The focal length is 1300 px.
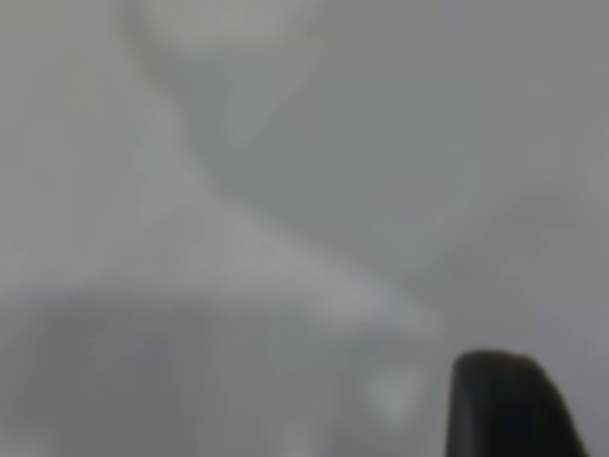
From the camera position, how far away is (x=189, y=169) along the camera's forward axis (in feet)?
1.080

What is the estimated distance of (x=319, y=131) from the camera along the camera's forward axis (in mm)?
336

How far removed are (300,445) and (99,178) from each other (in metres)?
0.082

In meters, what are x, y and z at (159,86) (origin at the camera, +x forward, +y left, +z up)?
(0.333, 0.037, 0.037)

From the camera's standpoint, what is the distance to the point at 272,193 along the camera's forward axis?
13.00 inches

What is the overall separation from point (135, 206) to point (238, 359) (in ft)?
0.151

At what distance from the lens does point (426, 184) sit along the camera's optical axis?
1.106 ft

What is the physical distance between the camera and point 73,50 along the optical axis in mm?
333

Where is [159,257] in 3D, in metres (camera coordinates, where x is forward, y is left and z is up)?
(0.323, 0.036, -0.007)

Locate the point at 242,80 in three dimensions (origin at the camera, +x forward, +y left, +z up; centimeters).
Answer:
(33.7, 1.6, 3.8)

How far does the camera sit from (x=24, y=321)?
316mm

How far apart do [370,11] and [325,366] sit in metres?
0.094

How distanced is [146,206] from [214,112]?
0.031 meters

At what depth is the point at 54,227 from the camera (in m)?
0.322

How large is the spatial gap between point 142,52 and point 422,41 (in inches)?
2.90

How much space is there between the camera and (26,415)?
1.021 feet

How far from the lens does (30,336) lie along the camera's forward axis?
0.315m
